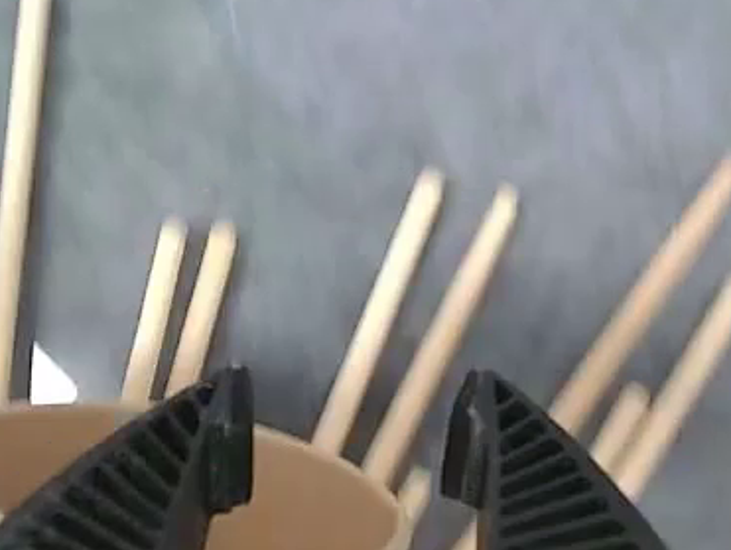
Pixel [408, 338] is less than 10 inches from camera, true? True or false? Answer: true
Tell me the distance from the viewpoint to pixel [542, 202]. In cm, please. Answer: I'd say 19.3 centimetres.
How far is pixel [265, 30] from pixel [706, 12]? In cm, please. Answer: I get 9.5 centimetres.
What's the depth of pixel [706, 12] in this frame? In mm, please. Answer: 195 millimetres or so.
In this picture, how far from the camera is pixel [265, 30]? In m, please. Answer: Roughly 0.193 metres from the viewpoint.
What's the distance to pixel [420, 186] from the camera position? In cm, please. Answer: Its depth is about 19.1 centimetres.
